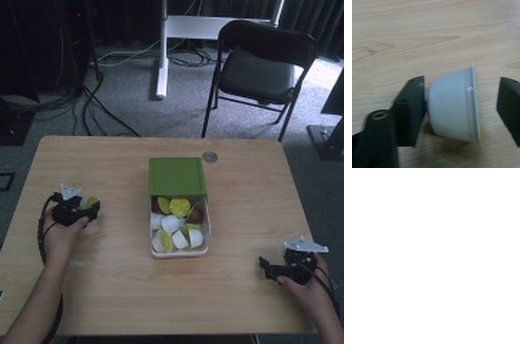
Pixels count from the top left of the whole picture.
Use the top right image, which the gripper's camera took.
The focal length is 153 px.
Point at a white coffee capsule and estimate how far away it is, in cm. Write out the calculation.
Pixel: (453, 105)
Edge pixels: (428, 107), (476, 103)
Apparent size = √((476 - 428)² + (107 - 103)²) = 48 px
Physical size ≈ 2.7 cm
Depth = focal length × physical size / apparent size = 153 × 2.7 / 48 = 8.6 cm
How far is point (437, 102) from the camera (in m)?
0.083
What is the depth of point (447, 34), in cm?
17.7
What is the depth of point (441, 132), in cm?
9.4
